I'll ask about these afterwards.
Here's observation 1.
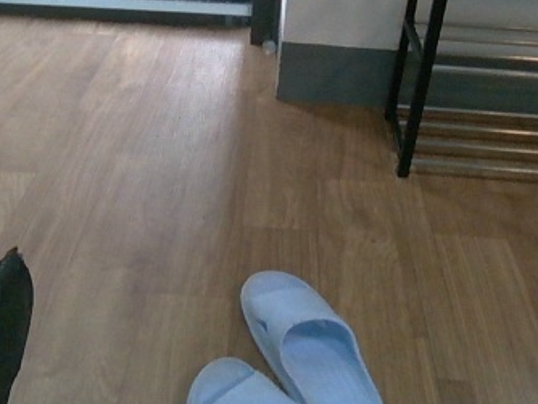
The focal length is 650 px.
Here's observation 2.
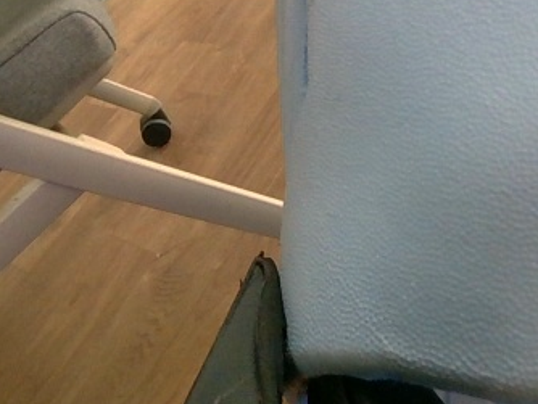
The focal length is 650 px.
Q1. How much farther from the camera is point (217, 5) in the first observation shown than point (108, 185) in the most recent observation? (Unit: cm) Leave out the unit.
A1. 104

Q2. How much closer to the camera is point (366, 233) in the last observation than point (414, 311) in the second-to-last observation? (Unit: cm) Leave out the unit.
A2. 71

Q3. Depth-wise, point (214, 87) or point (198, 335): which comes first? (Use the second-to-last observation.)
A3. point (198, 335)

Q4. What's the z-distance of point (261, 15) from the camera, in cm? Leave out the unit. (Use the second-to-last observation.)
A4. 138

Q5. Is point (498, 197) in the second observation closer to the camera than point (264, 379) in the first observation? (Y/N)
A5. Y.

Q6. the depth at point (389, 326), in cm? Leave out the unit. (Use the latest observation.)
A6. 7

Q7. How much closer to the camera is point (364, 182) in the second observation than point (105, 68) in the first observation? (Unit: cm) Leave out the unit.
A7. 118

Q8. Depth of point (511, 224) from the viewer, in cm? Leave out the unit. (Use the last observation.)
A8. 6

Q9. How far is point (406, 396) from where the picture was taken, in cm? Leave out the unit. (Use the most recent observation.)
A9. 7

